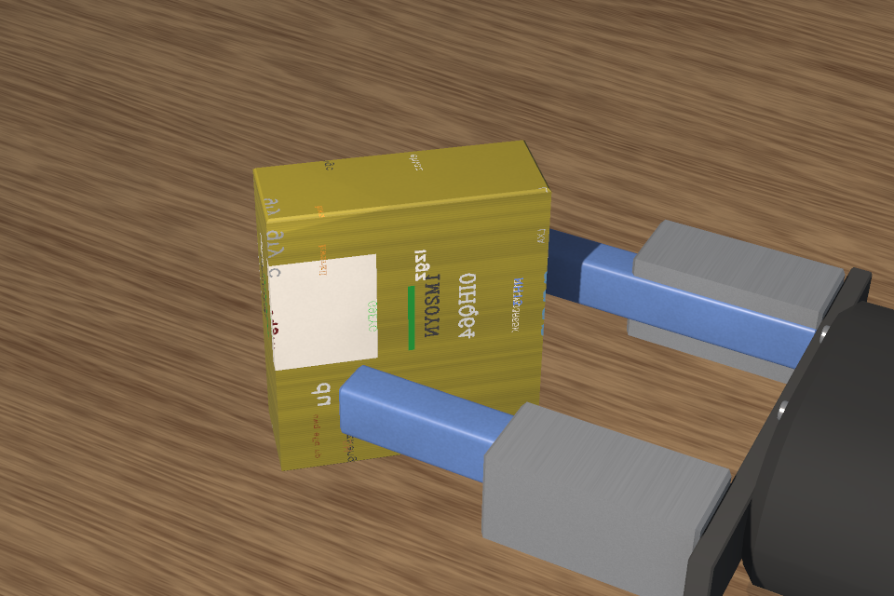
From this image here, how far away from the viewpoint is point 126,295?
1898 mm

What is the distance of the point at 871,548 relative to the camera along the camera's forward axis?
14.27 inches

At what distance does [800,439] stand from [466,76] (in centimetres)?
176.0

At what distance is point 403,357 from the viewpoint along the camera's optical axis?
1.458 feet

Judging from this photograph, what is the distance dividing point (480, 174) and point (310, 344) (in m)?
0.06

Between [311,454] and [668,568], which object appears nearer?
[668,568]

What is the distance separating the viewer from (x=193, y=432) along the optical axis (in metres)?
1.78

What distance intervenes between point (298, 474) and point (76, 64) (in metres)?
0.70

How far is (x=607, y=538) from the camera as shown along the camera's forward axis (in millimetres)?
377

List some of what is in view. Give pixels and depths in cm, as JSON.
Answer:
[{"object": "box", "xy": [399, 284], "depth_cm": 43.0}]

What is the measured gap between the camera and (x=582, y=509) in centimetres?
37.6

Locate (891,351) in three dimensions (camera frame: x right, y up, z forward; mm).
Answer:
(108, -13, 395)

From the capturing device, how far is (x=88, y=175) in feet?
6.60

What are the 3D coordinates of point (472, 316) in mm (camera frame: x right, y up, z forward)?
(7, -5, 441)

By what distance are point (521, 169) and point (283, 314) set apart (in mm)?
74

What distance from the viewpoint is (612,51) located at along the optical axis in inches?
83.64

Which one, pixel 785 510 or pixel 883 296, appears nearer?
pixel 785 510

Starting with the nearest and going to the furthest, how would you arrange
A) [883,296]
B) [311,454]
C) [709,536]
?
[709,536] < [311,454] < [883,296]
